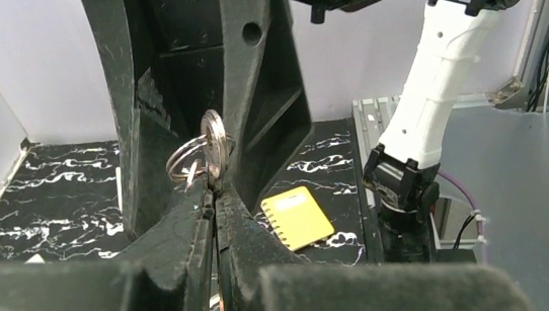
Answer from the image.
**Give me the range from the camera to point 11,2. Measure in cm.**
73.1 centimeters.

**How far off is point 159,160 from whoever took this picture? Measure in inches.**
7.2 inches.

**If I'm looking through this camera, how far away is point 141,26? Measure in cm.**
18.3 centimeters.

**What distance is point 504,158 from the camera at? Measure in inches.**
29.4 inches.

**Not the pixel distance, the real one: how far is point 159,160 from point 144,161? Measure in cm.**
1.0 centimeters.

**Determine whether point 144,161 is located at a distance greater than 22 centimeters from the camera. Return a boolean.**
False

